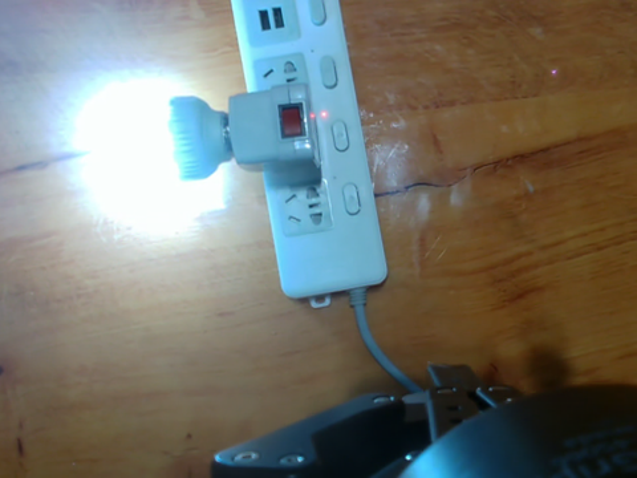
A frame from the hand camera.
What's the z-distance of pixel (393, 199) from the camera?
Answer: 42.0 cm.
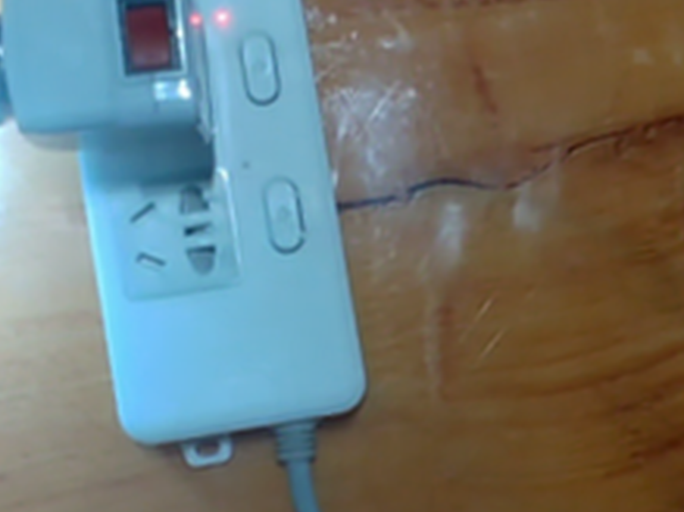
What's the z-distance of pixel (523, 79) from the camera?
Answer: 43.3 cm.
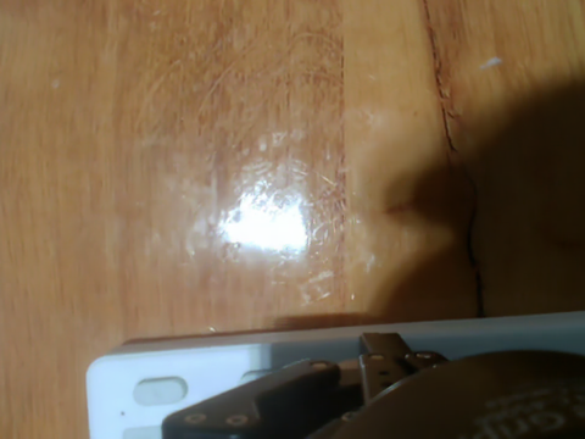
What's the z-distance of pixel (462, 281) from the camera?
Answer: 24.2 cm.
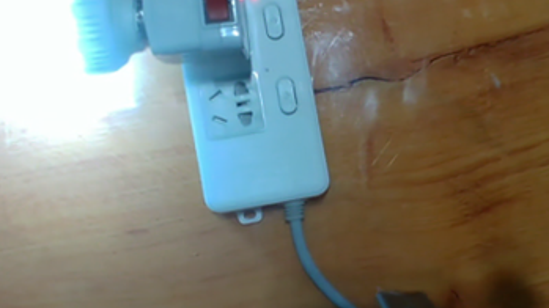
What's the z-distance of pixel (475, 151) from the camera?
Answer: 42.1 cm.
